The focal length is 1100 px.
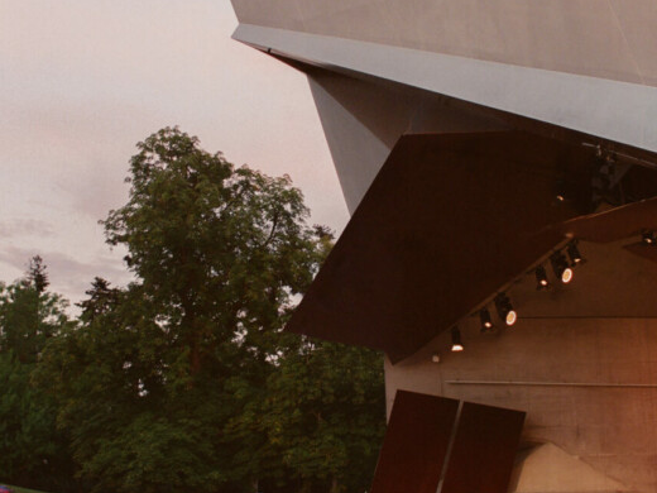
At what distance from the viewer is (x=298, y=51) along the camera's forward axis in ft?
49.7

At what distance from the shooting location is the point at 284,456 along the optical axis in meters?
32.4

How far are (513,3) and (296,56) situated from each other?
3.19 metres

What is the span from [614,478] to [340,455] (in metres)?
10.7

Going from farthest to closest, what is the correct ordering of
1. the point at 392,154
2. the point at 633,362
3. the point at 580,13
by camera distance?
the point at 633,362, the point at 392,154, the point at 580,13

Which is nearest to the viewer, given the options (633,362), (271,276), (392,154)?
(392,154)

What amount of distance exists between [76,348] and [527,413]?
15972mm

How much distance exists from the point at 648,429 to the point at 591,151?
9017mm

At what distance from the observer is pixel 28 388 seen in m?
37.9

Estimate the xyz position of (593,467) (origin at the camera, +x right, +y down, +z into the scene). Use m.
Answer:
(5.63, 4.67, 23.41)

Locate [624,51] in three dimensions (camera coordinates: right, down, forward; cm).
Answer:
(364, -240, 1321)

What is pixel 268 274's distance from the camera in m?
34.3

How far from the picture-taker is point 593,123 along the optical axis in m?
13.2

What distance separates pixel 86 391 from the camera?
34095 mm

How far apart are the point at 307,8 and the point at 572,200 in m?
5.90

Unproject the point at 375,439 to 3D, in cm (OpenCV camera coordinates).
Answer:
(150, 593, 3451)

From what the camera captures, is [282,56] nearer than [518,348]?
Yes

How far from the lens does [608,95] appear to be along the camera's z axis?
13.2 metres

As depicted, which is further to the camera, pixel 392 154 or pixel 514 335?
pixel 514 335

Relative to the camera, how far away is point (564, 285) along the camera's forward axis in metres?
23.1

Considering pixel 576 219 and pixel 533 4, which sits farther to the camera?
pixel 576 219

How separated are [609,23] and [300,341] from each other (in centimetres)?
2278

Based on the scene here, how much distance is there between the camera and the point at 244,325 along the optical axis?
116 ft
